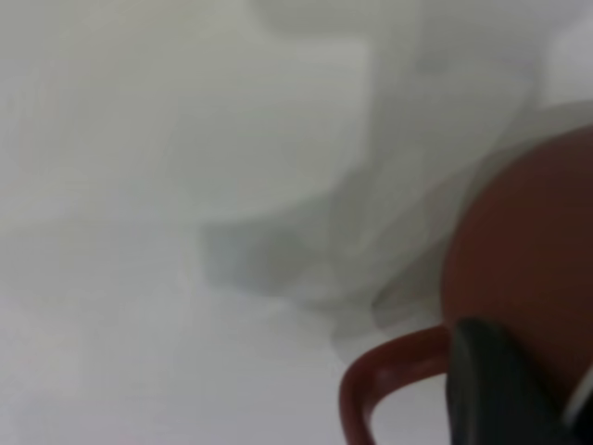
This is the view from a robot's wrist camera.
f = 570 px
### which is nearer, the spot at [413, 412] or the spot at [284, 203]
The spot at [413, 412].

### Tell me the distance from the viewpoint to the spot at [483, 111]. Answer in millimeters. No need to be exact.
Around 181 mm.

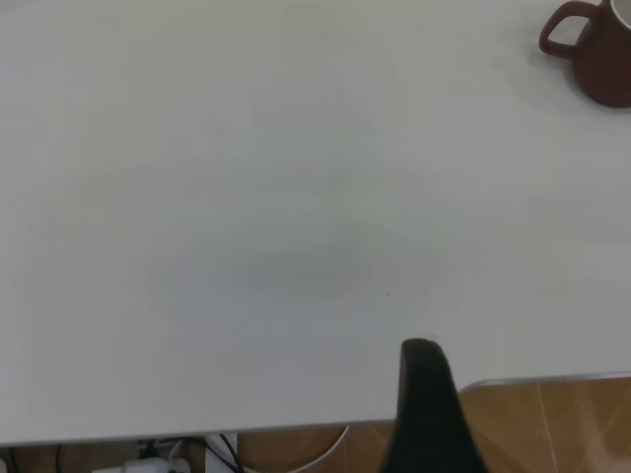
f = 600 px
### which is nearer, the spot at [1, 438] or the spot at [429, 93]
The spot at [1, 438].

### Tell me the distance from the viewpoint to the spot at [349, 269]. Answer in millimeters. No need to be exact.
Around 489 mm.

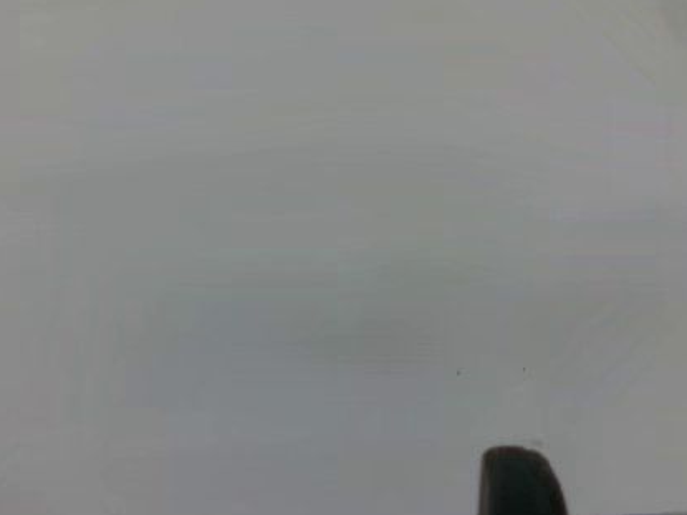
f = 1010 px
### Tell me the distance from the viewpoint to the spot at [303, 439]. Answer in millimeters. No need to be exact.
Around 465 mm.

